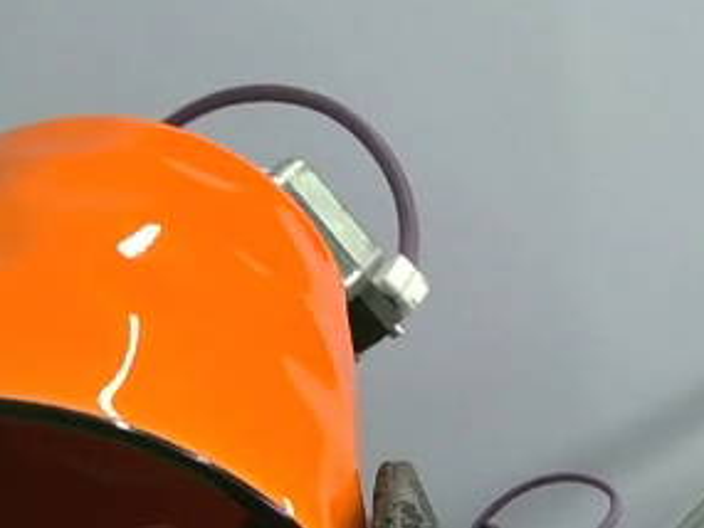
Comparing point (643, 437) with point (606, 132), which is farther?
point (643, 437)

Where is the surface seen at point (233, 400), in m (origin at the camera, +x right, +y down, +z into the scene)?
(-0.012, 0.015, 0.102)

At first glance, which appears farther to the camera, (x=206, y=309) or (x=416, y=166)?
(x=416, y=166)

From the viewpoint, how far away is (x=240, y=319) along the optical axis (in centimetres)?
11.5

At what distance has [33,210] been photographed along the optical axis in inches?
4.80

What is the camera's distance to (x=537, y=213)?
0.833 metres

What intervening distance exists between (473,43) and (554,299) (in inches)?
9.27

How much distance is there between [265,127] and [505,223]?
220mm

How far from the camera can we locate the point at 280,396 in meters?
0.110

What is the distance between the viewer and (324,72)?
77.2cm

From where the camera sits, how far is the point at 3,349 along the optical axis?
96 mm

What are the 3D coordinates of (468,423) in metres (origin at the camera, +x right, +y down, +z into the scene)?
(0.105, 0.144, 0.856)

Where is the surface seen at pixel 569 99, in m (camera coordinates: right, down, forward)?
(0.186, -0.139, 0.819)

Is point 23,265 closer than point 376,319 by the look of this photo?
Yes

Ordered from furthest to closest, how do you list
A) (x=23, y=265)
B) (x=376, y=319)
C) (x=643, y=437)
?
1. (x=643, y=437)
2. (x=376, y=319)
3. (x=23, y=265)

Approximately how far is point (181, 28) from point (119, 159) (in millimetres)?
634

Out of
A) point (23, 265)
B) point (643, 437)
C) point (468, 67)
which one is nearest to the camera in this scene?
point (23, 265)

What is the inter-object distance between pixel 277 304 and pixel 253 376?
0.018 m

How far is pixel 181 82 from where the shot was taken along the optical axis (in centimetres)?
75.2

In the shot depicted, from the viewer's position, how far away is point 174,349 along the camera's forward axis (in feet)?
0.340

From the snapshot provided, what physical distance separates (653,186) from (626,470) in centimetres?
27.4

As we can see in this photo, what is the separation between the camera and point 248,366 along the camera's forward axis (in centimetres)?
10.9
